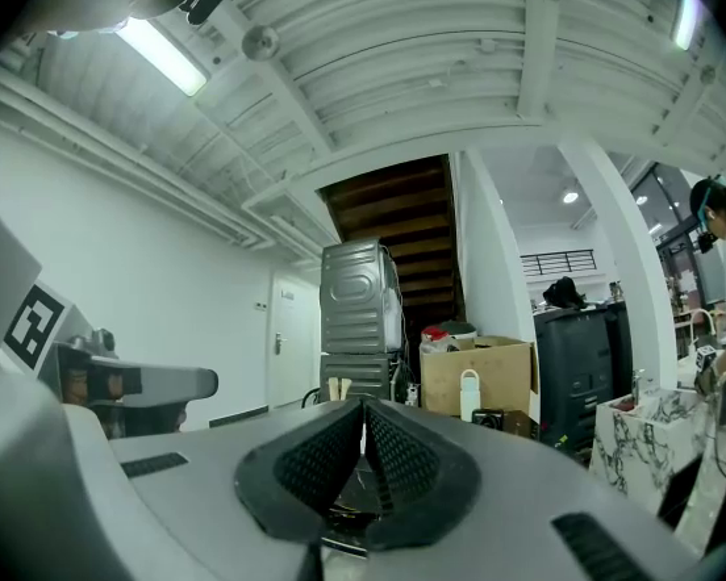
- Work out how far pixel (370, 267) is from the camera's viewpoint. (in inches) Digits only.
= 54.7
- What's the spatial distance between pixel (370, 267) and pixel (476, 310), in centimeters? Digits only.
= 139.5
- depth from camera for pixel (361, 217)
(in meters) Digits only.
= 2.046
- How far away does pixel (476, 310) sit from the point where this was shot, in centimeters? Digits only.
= 199.5
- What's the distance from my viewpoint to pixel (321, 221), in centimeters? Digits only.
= 224.4
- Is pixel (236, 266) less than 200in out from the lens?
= Yes
